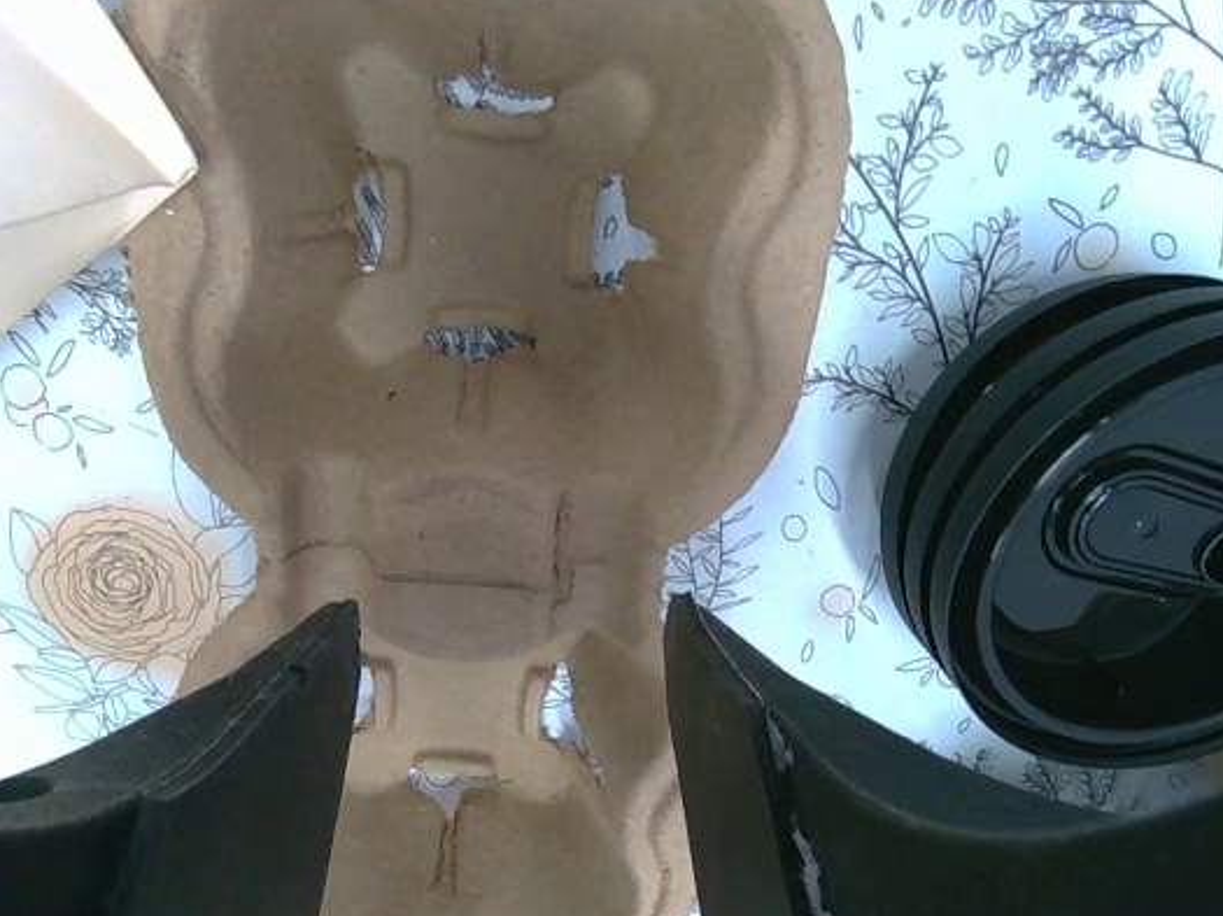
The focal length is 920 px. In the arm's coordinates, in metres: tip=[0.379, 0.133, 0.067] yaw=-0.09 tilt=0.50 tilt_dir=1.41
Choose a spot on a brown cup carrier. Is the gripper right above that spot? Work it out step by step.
Brown cup carrier: pixel (497, 504)
Going straight down, the gripper lands at: (510, 591)
Offset right in the picture ≈ -0.002 m
Offset up in the picture ≈ 0.016 m
Picture right, in the arm's axes = (cos(yaw), sin(yaw)) = (cos(-0.09), sin(-0.09)) = (0.996, -0.090)
Picture up, in the arm's axes = (-sin(yaw), cos(yaw)) = (0.090, 0.996)
Move = offset right × picture right + offset up × picture up = -0.002 × (0.996, -0.090) + 0.016 × (0.090, 0.996) = (-0.001, 0.016) m
New position = tip + move = (0.379, 0.133) + (-0.001, 0.016) = (0.378, 0.149) m
Length of the move = √((-0.001)² + 0.016²) = 0.016 m
Lined up (within 0.02 m)? 0.016 < 0.02, so yes
